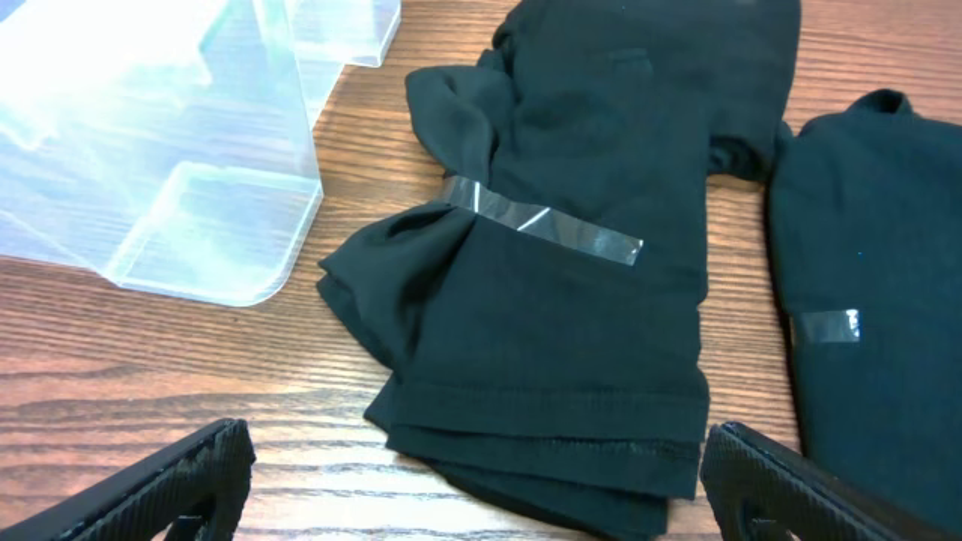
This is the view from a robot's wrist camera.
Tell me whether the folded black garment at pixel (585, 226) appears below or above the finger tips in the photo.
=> In the photo, the folded black garment at pixel (585, 226) is above the finger tips.
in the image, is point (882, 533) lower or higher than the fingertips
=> Point (882, 533) is lower in the image.
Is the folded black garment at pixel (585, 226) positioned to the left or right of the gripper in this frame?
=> Pretty sure it's right.
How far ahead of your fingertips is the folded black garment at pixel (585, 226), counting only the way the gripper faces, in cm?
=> Roughly 13.5 centimetres ahead of the tips.
